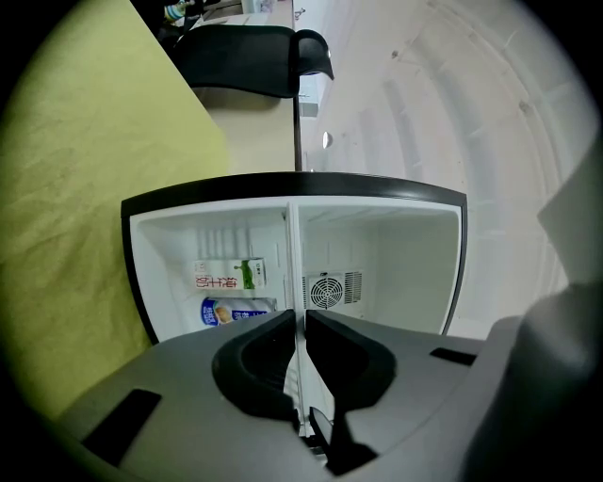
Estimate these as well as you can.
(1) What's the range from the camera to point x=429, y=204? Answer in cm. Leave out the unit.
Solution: 13.1
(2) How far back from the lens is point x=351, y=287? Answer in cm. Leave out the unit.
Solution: 35.2
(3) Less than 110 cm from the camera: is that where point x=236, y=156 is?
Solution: yes
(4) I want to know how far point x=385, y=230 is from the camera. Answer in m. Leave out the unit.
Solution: 0.312
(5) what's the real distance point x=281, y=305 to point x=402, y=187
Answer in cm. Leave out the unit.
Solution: 31.0
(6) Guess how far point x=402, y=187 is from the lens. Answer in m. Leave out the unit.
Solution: 0.124
